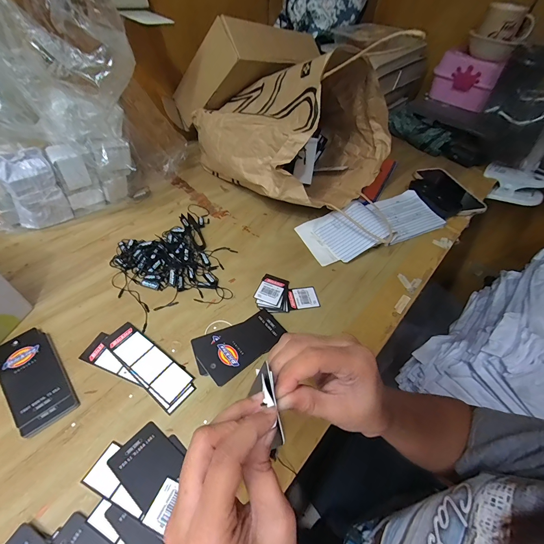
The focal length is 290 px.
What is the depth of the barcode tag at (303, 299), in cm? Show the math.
Edges: (288, 298), (318, 298)
Physical size ≈ 4.4 cm
Size in pixels = 318 - 288 = 30 px
Depth = focal length * physical size / size in pixels = 290 * 4.4 / 30 = 42.5 cm
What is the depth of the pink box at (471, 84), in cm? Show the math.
Edges: (434, 69), (494, 87)
Physical size ≈ 16.8 cm
Size in pixels = sqrt((494 - 434)^2 + (87 - 69)^2) = 63 px
Depth = focal length * physical size / size in pixels = 290 * 16.8 / 63 = 77.3 cm
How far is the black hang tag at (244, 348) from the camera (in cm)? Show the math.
Edges: (197, 367), (285, 329)
Physical size ≈ 12.1 cm
Size in pixels = sqrt((285 - 197)^2 + (367 - 329)^2) = 96 px
Depth = focal length * physical size / size in pixels = 290 * 12.1 / 96 = 36.6 cm
